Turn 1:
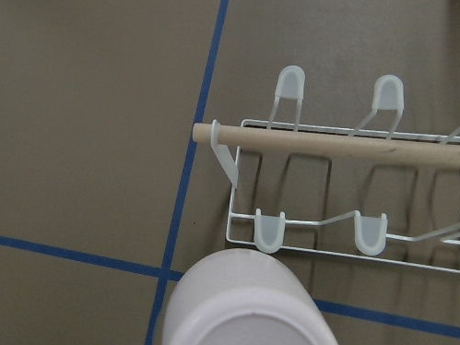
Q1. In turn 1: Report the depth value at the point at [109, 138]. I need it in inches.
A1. about 19.2 in

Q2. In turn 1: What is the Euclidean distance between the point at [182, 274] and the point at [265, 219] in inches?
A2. about 7.5 in

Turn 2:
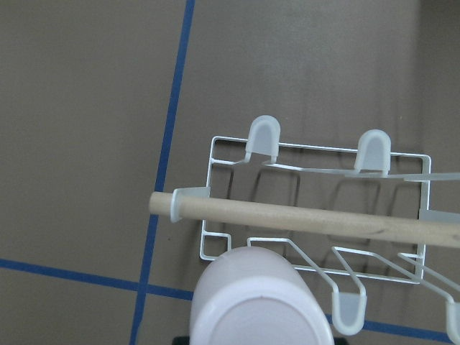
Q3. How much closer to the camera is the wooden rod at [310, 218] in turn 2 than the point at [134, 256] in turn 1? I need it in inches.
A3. 10.4 in

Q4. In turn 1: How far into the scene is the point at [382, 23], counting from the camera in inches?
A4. about 18.9 in

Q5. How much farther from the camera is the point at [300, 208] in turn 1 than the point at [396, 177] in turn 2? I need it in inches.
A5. 4.6 in

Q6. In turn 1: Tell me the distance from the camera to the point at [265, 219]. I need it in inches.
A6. about 11.3 in

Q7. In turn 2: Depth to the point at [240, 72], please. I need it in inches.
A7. about 14.7 in

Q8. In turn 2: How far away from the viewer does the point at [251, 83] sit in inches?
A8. about 14.6 in

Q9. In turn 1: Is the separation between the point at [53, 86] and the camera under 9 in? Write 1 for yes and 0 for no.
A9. 0

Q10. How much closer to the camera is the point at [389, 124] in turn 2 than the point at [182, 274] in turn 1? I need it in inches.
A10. 3.4 in

